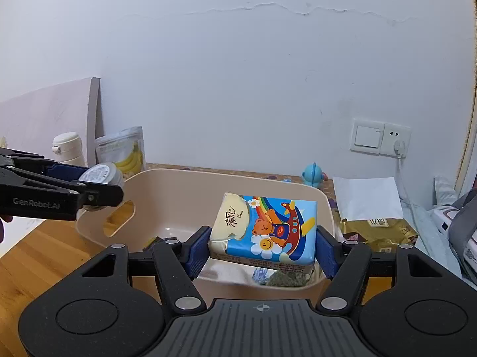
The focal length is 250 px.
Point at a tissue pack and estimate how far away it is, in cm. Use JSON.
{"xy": [258, 231], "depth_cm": 12.6}
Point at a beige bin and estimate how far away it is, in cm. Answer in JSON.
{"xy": [173, 202], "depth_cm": 39.6}
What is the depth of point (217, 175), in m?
0.370
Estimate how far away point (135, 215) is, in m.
0.358
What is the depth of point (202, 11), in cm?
53.5
